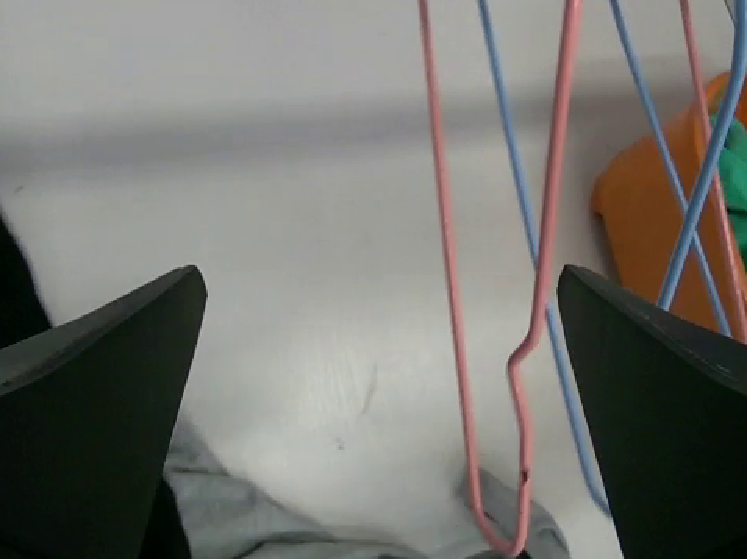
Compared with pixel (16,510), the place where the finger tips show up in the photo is higher.
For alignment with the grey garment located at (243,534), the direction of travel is left.
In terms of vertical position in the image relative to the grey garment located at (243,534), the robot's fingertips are further up.
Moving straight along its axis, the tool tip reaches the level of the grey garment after 12 millimetres.
